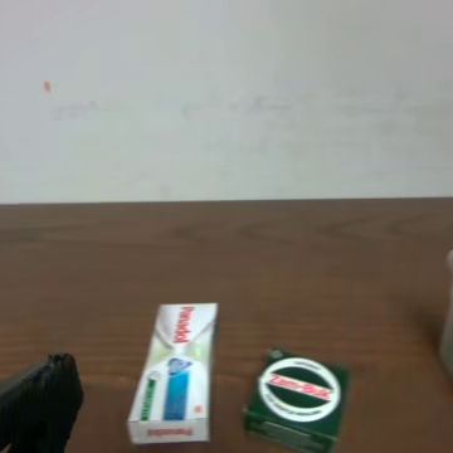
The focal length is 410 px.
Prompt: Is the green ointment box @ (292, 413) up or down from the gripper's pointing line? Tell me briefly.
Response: Move down.

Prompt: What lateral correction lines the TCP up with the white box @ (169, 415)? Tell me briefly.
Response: 5.9 cm left or so.

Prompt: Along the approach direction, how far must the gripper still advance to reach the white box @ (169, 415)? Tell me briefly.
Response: I'd say 10.9 cm.

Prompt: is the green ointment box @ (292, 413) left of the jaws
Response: No

